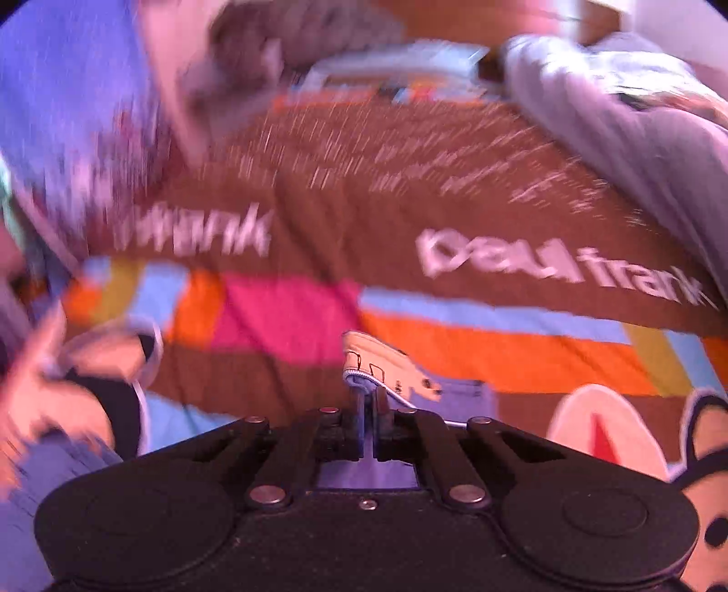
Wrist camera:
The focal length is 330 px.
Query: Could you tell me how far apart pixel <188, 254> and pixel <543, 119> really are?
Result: 84.3 cm
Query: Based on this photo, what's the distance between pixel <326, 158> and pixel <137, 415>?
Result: 49.8 cm
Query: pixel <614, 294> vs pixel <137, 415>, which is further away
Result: Pixel <614, 294>
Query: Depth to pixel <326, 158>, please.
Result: 55.2 cm
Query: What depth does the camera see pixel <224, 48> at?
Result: 85.3 cm
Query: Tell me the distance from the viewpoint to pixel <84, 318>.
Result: 30.1 cm
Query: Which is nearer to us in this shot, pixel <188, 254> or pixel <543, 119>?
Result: Pixel <188, 254>
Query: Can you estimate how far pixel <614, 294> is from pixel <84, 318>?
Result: 60.7 cm
